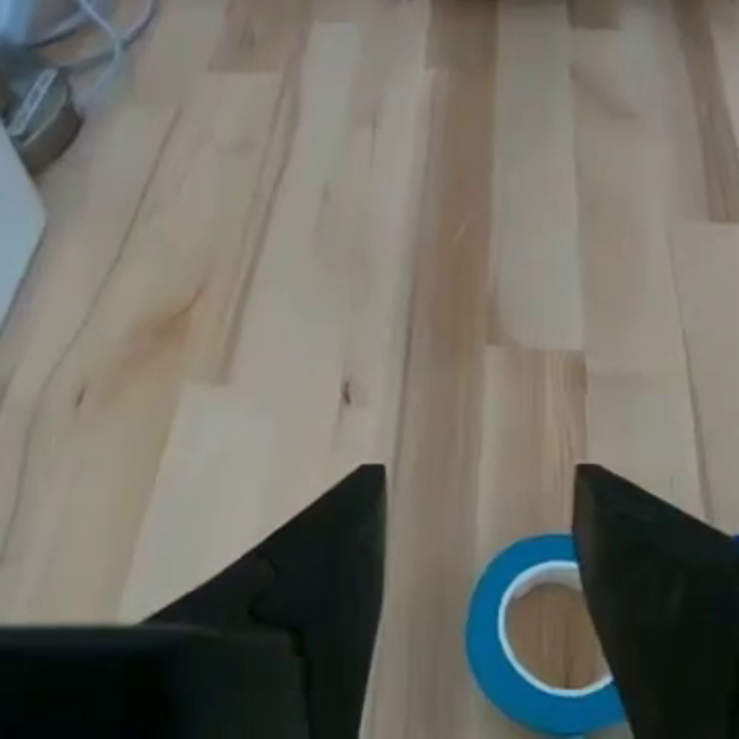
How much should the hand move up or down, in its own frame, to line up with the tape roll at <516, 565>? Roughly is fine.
down by 8 cm
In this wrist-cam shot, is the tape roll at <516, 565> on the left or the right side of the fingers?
right
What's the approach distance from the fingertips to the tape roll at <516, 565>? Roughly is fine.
9 cm
